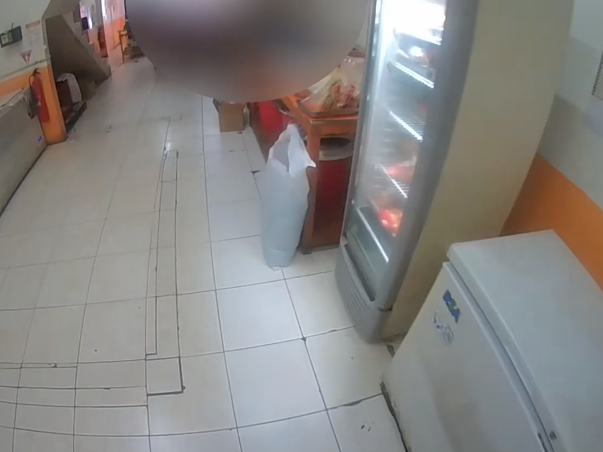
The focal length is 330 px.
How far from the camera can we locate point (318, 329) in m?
1.610

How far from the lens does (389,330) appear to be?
1480 millimetres

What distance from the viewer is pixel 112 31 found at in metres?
6.375

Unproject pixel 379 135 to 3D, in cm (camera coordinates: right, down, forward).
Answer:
(33.1, -38.2, 134.7)

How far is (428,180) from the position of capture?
0.968m

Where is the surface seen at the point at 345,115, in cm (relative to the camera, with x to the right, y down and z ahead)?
(21.9, -54.4, 157.3)

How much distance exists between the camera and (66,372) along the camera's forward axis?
121.2 centimetres

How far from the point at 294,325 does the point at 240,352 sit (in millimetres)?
300

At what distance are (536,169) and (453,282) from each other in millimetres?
559

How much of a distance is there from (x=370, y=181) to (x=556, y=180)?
2.717 ft

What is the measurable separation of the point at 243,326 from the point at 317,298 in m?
0.430

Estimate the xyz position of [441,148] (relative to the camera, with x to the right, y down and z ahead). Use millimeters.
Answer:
(407, -222, 890)

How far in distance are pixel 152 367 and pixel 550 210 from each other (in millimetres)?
1807

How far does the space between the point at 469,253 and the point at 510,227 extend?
492mm

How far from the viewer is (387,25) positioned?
1.043 m

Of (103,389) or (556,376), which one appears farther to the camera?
(103,389)

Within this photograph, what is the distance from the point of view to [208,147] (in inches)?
113.64

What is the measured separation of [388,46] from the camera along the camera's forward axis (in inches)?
42.80

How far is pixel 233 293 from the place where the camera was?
176.3 cm
